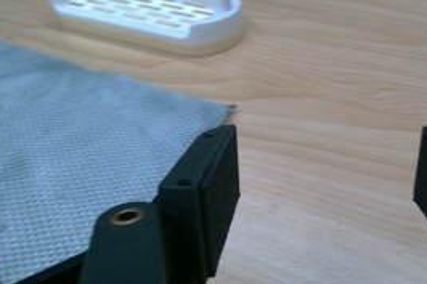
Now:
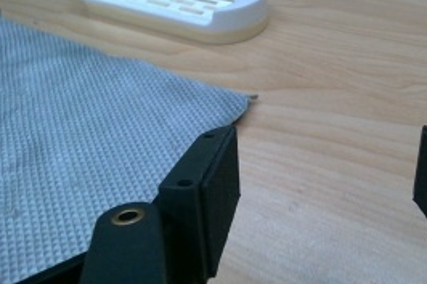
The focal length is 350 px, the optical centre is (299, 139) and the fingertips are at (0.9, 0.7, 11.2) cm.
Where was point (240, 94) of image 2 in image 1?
[219, 104]
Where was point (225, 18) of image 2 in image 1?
[202, 31]
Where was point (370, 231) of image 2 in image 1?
[345, 229]
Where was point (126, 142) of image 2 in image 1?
[109, 153]
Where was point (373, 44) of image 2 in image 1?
[344, 53]
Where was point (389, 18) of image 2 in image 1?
[358, 28]
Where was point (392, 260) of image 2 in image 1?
[366, 254]
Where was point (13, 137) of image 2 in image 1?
out of view
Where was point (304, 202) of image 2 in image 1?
[283, 204]
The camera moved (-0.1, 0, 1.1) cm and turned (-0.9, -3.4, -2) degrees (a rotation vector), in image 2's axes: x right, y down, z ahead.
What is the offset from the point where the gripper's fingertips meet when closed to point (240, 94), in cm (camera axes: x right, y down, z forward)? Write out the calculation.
Match in image 1: (219, 104)
Lens distortion: small
Without the rotation = (219, 104) rotated by (0.9, 3.4, 2) degrees = (242, 96)
Shift in x = 242 − 240 = 2 px, too small to triangulate
Estimated depth ≈ 20.1 cm
Right of the camera = (x − centre x) × depth / focal length = (240 − 299) × 20.1 / 350 = -3.4 cm
Down from the camera = (y − centre y) × depth / focal length = (94 − 139) × 20.1 / 350 = -2.6 cm
Offset = (right, down, depth) − fingertips = (-3.4, -2.6, 20.1) − (0.9, 0.7, 11.2) = (-4.3, -3.3, 8.9) cm
Would the fingertips close on that exact spot? no
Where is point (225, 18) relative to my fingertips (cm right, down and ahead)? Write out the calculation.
Match in image 1: (202, 31)
Lens distortion: small
Without the rotation = (202, 31) rotated by (0.9, 3.4, 2) degrees = (227, 24)
Shift in y = 24 − 18 = 6 px, too small to triangulate
Estimated depth ≈ 23.5 cm
Right of the camera = (x − centre x) × depth / focal length = (225 − 299) × 23.5 / 350 = -5.0 cm
Down from the camera = (y − centre y) × depth / focal length = (18 − 139) × 23.5 / 350 = -8.1 cm
Offset = (right, down, depth) − fingertips = (-5.0, -8.1, 23.5) − (0.9, 0.7, 11.2) = (-5.9, -8.8, 12.3) cm
Would the fingertips close on that exact spot? no
